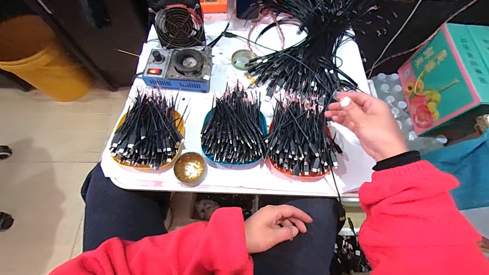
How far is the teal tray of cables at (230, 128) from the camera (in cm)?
45.2
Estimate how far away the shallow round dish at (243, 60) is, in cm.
56.9
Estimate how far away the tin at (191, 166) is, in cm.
43.2
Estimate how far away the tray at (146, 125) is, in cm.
43.4
